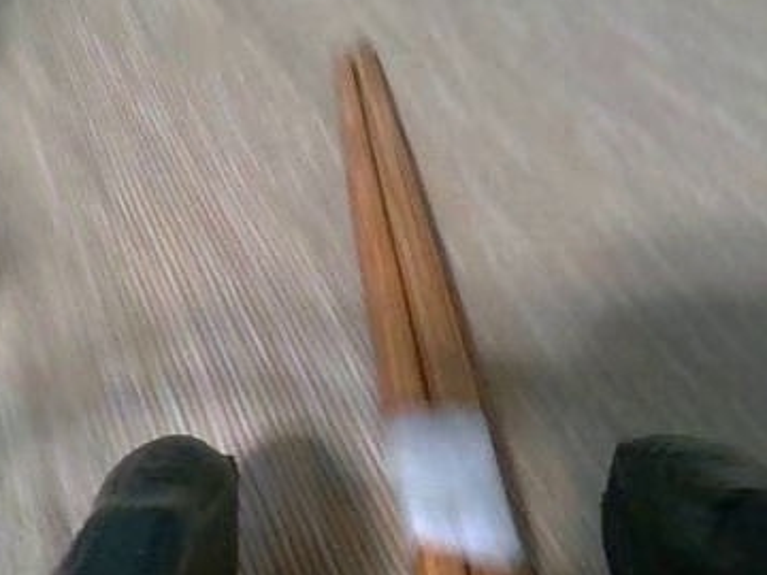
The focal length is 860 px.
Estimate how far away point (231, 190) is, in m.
0.158
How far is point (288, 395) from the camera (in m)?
0.128
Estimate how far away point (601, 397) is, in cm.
12.4
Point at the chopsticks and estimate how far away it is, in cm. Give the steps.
Position in the image: (429, 456)
Opposite edges: (397, 497), (506, 475)
Apparent span = sqrt((506 - 397)**2 + (497 - 475)**2) = 111 px
Real span ~ 1.5 cm
Distance = focal length * real span / apparent span = 860 * 1.5 / 111 = 11.6 cm
